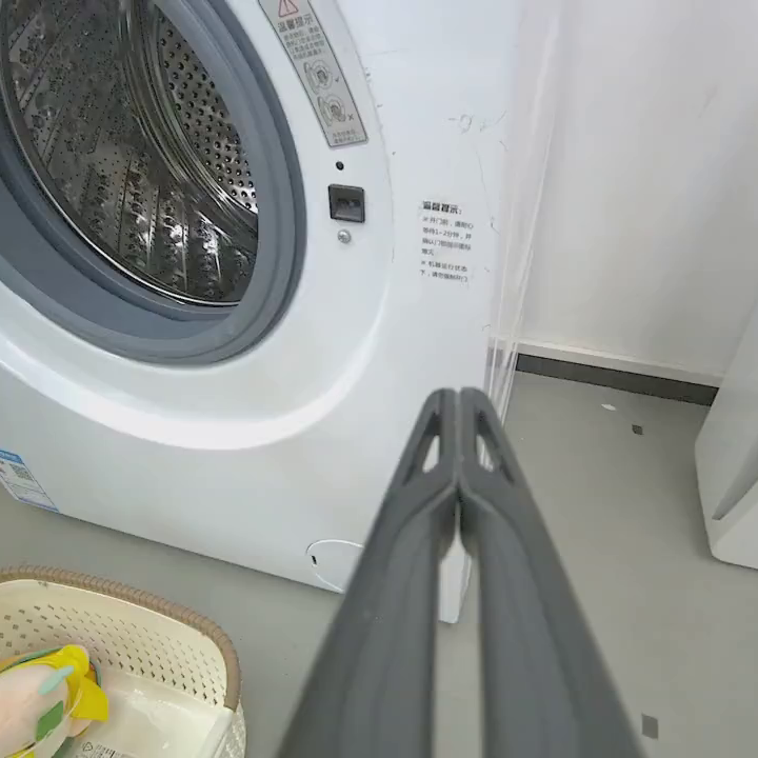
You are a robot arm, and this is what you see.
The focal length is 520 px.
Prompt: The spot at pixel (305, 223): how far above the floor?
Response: Roughly 465 mm.

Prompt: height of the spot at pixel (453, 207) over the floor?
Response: Roughly 498 mm.

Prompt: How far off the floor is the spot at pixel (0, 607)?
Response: Roughly 124 mm.

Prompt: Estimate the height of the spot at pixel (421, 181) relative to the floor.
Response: Roughly 511 mm.

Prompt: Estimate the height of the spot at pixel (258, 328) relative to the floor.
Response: Roughly 376 mm.

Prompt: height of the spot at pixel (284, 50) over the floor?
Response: Roughly 566 mm.

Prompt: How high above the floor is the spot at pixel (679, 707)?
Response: Roughly 0 mm.

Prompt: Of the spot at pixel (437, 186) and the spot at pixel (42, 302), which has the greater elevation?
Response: The spot at pixel (437, 186).

